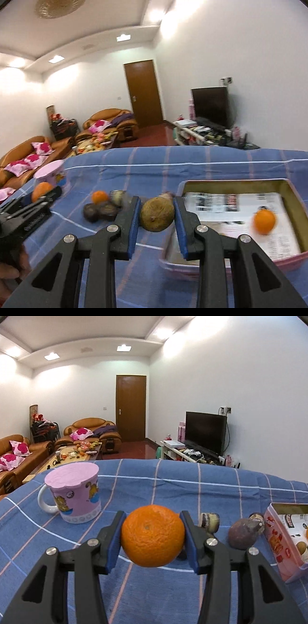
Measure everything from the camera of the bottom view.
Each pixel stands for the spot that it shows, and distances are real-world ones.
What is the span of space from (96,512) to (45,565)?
203mm

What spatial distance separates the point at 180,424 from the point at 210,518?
7.463 feet

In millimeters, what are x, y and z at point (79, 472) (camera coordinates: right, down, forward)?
(-125, 3, 221)

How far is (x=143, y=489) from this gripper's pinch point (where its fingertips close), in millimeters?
169

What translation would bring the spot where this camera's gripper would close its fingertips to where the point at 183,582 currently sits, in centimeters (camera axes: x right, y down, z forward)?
(3.8, 9.0, 0.3)

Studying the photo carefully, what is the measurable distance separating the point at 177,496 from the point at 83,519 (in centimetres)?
18.0

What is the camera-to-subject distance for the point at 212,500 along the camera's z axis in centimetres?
26.5

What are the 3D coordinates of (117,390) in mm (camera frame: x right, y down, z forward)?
(-1042, -2282, 3635)

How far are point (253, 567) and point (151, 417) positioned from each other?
425.7 cm

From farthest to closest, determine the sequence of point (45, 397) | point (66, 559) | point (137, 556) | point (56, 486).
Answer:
point (45, 397), point (56, 486), point (137, 556), point (66, 559)

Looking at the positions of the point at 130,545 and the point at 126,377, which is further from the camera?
the point at 126,377

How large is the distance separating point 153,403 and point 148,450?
139.7cm

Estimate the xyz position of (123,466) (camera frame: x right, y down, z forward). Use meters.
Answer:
(-0.072, -0.008, 0.330)

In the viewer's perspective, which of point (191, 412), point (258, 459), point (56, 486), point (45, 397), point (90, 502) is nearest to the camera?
point (56, 486)

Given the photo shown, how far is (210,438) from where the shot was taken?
1592 mm

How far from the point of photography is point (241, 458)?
133.6 centimetres

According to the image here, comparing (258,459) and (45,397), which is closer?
(258,459)

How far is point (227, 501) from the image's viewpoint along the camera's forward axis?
0.259m

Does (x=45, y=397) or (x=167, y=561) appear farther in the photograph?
(x=45, y=397)

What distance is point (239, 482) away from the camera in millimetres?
274

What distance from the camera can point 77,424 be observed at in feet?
10.623

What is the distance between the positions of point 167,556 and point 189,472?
0.237 meters

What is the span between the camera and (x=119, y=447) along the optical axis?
10.424 feet

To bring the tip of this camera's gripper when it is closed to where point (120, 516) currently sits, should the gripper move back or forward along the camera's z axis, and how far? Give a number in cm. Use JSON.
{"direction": "back", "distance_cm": 2.7}

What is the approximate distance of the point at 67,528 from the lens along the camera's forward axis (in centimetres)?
20.1

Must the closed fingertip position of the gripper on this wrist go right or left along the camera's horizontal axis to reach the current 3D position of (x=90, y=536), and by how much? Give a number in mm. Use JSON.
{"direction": "left", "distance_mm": 97}

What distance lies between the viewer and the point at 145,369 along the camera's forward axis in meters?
3.642
